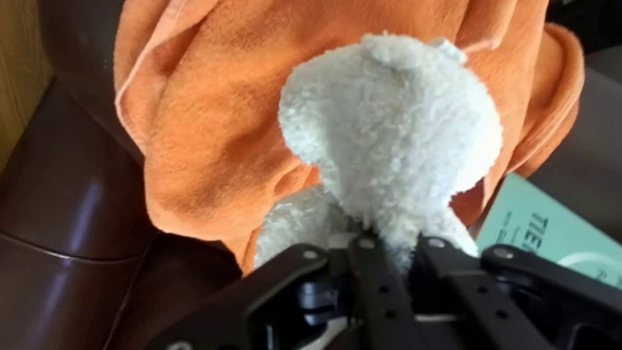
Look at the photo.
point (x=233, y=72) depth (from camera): 27.5 cm
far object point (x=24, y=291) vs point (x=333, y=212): Point (x=24, y=291)
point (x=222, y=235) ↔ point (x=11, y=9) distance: 105.5 cm
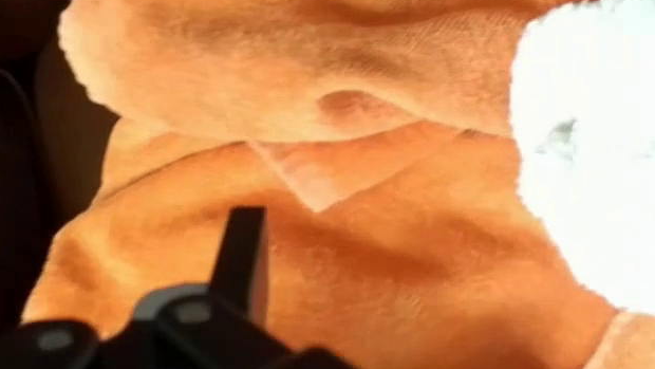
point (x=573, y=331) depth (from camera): 33.1 cm
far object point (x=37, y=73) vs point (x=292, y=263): Point (x=37, y=73)
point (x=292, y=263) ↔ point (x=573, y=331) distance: 12.3 cm
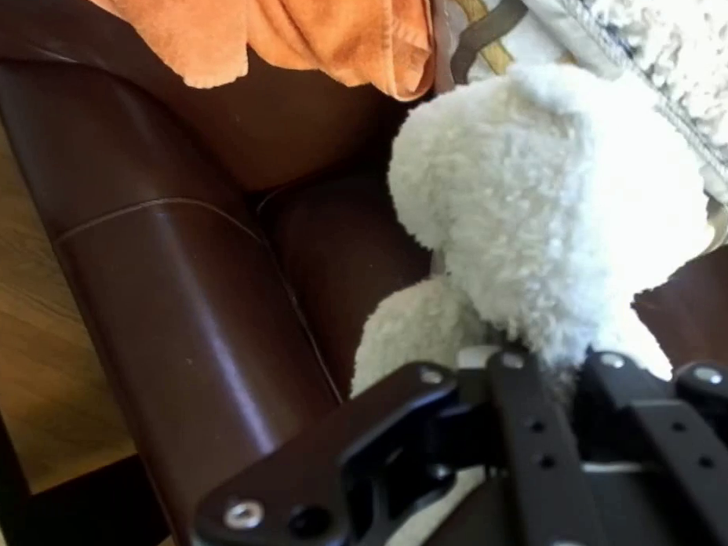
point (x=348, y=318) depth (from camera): 66.3 cm
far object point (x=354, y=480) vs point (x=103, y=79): Point (x=103, y=79)
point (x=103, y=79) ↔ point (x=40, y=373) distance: 81.7 cm
